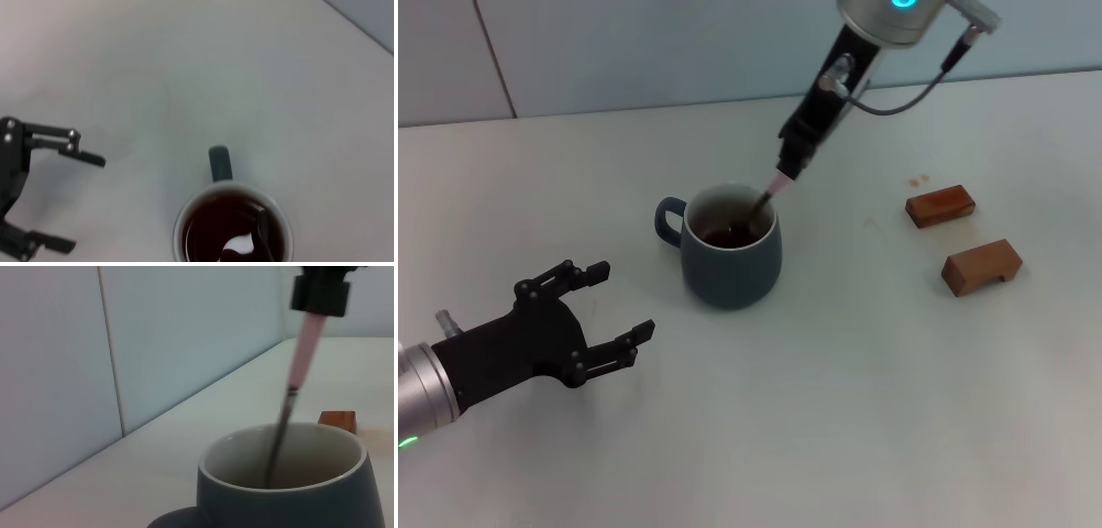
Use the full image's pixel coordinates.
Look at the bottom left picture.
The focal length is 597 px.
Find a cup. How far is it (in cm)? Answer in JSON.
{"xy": [283, 522], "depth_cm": 24.7}
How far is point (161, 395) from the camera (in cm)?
62.2
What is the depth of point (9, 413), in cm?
45.4
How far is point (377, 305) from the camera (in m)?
0.82
